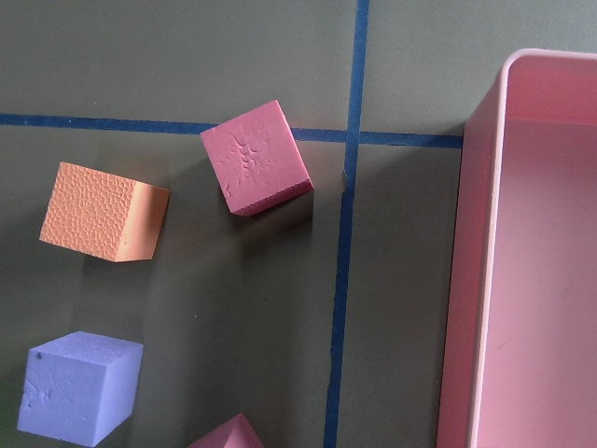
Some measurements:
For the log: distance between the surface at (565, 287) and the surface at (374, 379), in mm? 164 mm
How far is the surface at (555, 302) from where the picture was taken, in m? 0.332 m
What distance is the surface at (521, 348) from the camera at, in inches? 13.1 in
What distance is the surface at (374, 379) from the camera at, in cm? 34.5 cm
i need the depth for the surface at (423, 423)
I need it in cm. 34.1 cm
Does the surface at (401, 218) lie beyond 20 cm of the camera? yes
